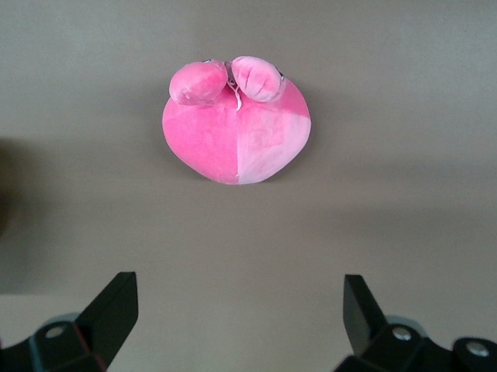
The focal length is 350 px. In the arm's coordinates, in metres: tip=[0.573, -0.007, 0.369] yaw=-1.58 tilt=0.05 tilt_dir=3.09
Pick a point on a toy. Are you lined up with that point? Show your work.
Toy: pixel (235, 118)
Where the gripper would land: (256, 171)
Error right in the image ≈ -0.020 m
Error up in the image ≈ 0.064 m
Image right, in the arm's axes = (cos(yaw), sin(yaw)) = (cos(-1.58), sin(-1.58)) = (-0.009, -1.000)
Image up, in the arm's axes = (-sin(yaw), cos(yaw)) = (1.000, -0.009)
Move = error right × image right + error up × image up = -0.020 × (-0.009, -1.000) + 0.064 × (1.000, -0.009) = (0.064, 0.019) m
New position = tip + move = (0.573, -0.007) + (0.064, 0.019) = (0.637, 0.012) m
Distance to move = √(0.064² + 0.019²) = 0.067 m
Lined up (within 0.02 m)? 0.067 ≥ 0.02, so no
